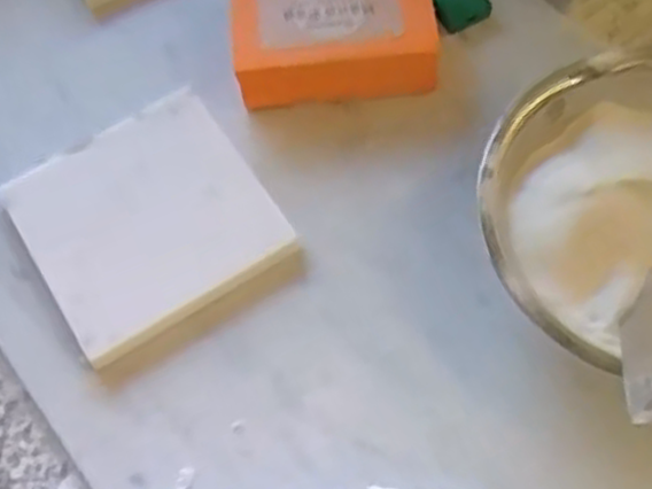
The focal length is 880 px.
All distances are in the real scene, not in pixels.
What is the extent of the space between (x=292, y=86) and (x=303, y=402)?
0.495ft

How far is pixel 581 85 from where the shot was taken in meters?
0.37

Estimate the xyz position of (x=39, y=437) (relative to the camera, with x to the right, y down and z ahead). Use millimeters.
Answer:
(-119, 81, 368)

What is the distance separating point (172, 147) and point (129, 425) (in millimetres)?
129

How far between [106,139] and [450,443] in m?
0.21

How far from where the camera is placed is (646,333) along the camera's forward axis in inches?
12.92

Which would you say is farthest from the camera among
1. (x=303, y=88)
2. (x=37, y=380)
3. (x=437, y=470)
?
(x=303, y=88)

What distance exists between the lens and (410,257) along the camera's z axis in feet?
1.24

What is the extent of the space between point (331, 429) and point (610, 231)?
0.441ft

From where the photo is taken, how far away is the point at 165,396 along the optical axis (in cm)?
36.5

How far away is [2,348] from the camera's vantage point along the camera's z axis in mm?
383

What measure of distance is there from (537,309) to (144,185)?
7.29 inches

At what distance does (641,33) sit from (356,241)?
0.18 metres

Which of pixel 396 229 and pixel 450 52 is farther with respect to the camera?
pixel 450 52

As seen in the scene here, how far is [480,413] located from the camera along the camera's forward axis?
0.35 meters

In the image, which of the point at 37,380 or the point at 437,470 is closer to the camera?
the point at 437,470

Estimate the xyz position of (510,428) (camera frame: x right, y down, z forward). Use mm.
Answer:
(73, 73, 347)

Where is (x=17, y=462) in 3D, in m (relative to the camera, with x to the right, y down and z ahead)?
(-0.127, 0.090, 0.365)

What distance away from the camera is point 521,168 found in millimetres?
363

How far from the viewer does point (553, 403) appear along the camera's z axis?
351 millimetres

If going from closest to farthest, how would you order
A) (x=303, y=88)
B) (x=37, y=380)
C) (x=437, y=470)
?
(x=437, y=470)
(x=37, y=380)
(x=303, y=88)

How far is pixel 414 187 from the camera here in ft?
1.30
